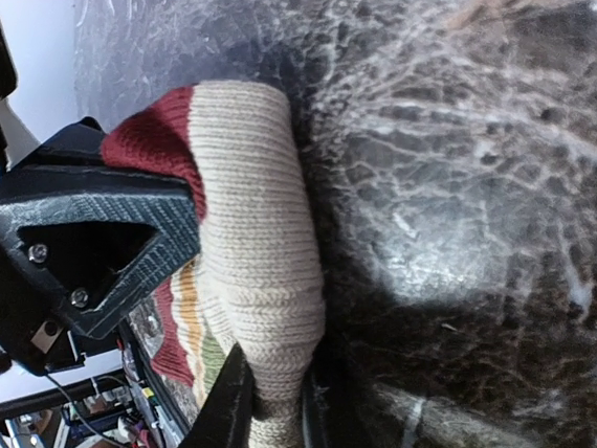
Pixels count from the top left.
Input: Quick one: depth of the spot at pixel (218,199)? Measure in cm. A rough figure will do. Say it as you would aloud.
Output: seven centimetres
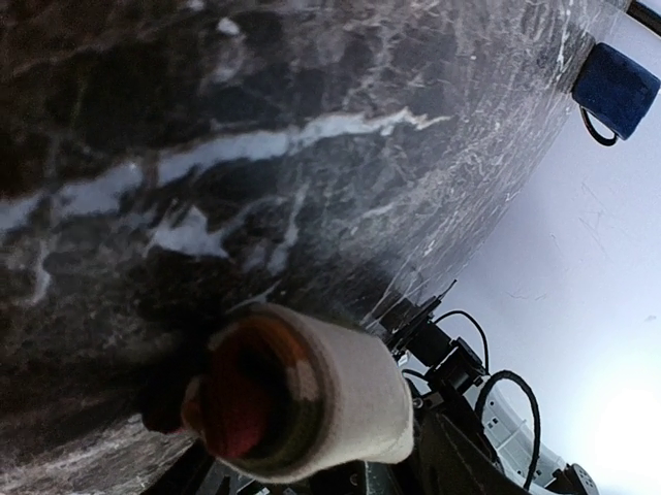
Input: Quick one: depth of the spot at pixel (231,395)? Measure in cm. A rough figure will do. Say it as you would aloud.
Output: seven centimetres
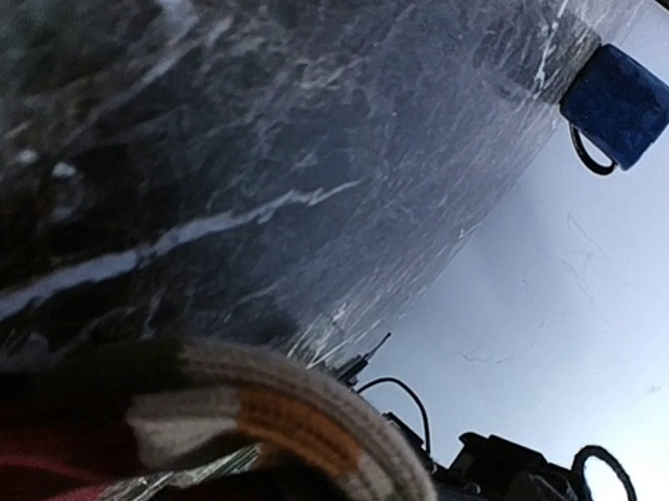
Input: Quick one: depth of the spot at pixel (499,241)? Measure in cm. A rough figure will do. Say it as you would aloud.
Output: seventy-one centimetres
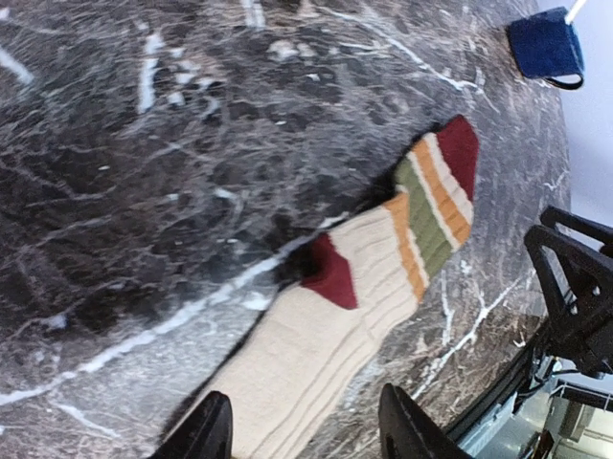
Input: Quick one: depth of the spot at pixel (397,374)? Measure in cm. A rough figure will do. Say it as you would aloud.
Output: twenty-two centimetres
